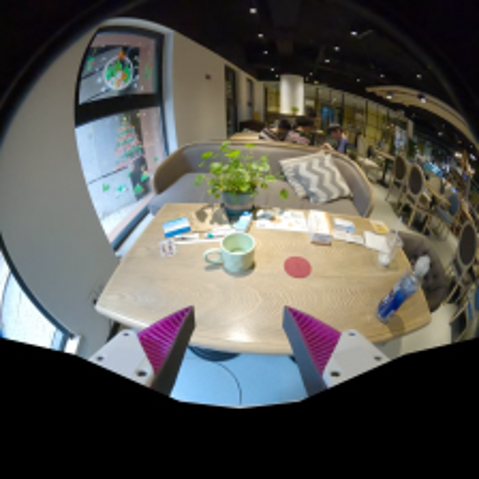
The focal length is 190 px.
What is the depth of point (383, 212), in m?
2.374
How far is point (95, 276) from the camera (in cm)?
85.3
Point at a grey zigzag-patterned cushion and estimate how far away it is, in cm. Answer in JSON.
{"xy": [323, 182], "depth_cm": 136.2}
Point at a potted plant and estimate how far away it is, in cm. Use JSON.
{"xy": [236, 176], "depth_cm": 66.9}
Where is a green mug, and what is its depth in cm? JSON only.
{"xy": [242, 257], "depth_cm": 52.1}
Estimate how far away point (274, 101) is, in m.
5.142
